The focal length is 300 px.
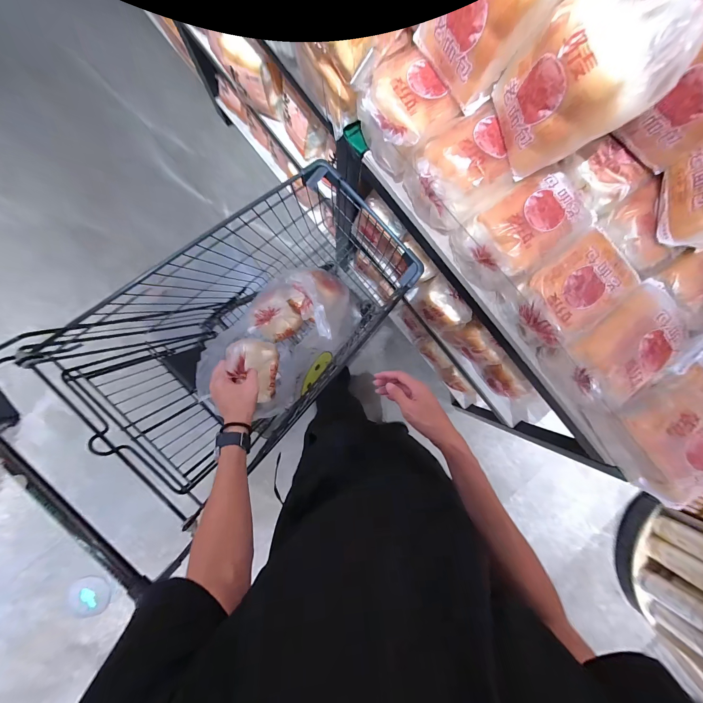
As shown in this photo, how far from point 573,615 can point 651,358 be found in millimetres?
1779

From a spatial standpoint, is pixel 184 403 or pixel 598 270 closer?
pixel 598 270

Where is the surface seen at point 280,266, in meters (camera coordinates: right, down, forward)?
(-0.234, -0.281, 0.979)

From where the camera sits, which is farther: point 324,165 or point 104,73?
point 104,73

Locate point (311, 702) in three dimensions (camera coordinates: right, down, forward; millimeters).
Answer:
(-42, 366, 310)

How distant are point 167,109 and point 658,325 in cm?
193.3

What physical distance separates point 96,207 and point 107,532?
1569 millimetres

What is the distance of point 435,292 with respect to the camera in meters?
0.772

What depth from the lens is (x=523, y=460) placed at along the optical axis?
150.5 cm

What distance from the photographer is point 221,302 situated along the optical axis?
0.934 metres

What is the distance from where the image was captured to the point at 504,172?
490 mm

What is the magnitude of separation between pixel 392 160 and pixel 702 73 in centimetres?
40.2

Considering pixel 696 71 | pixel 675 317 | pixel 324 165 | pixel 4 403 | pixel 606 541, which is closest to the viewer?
pixel 696 71

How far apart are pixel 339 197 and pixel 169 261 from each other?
0.433 meters

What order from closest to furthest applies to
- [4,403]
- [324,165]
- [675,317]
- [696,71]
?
[696,71]
[675,317]
[324,165]
[4,403]

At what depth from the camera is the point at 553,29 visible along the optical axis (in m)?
0.345

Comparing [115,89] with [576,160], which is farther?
[115,89]

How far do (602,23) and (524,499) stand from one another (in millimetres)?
1745

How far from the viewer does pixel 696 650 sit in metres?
1.196

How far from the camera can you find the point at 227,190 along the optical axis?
146.7cm

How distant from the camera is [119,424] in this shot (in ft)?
1.854

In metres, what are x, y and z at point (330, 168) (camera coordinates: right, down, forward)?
(-0.047, -0.405, 0.657)

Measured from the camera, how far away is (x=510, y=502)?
151.8cm
